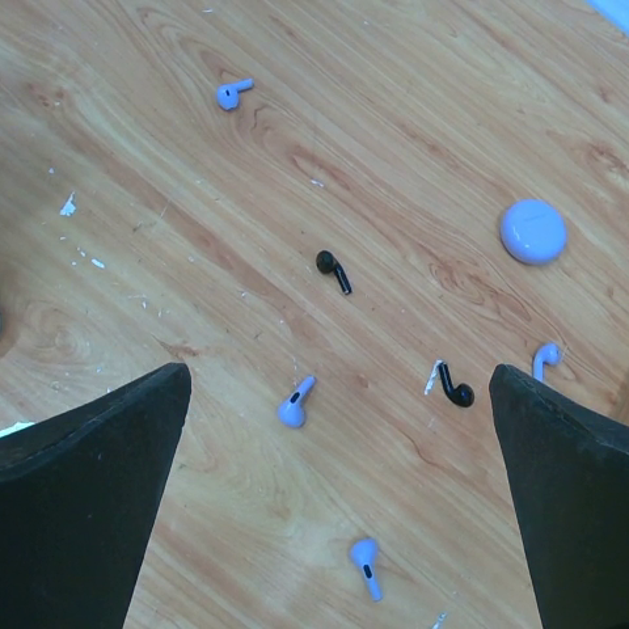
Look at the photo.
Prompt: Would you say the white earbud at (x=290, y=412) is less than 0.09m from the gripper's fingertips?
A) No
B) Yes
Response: A)

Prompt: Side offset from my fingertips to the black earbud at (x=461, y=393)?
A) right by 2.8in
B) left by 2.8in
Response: A)

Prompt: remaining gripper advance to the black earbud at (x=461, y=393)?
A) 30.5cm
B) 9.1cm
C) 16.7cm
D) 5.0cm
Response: B)

